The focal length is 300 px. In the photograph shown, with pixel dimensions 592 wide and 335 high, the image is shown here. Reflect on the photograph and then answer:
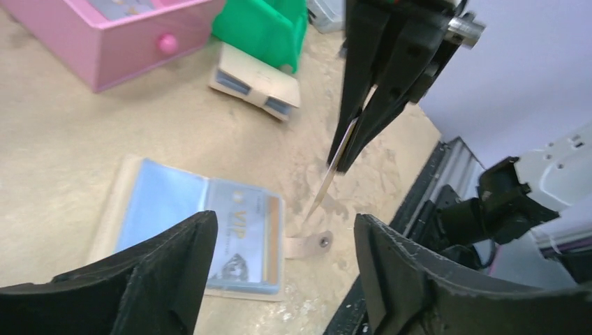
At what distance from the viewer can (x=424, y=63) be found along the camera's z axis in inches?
6.56

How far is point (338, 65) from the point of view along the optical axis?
0.535 metres

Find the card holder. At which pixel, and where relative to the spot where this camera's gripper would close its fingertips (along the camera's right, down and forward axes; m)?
(174, 209), offset (-0.097, 0.010, 0.102)

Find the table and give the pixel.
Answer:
(84,140)

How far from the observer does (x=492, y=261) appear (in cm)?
49.7

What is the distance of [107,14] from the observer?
0.304 meters

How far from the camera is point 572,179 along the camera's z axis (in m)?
0.324

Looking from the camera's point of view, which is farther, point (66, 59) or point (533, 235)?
point (533, 235)

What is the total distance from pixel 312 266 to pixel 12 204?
250 millimetres

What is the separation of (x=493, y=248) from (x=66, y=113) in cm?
61.4

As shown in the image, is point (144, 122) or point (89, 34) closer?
point (89, 34)

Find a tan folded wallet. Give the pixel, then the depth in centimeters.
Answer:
(255, 84), 34.2 centimeters

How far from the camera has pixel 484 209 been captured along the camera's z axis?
1.304 ft

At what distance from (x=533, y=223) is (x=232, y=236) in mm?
360

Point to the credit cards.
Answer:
[327,183]

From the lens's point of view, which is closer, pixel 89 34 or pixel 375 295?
pixel 375 295

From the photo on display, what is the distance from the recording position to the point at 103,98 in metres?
0.270

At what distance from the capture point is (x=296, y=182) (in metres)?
0.356

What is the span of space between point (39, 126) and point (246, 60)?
0.207 metres

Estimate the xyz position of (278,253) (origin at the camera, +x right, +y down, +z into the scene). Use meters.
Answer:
(-0.020, 0.080, 0.283)

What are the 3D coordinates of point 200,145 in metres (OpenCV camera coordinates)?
(-0.101, -0.024, 0.304)
